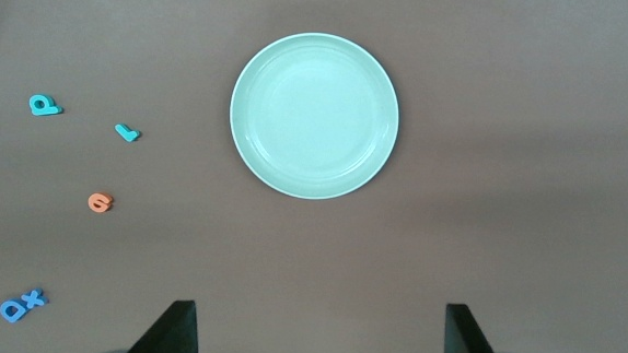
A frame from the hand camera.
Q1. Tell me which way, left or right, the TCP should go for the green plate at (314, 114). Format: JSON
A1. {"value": "left"}

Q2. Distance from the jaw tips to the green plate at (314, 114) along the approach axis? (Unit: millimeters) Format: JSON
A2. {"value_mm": 365}

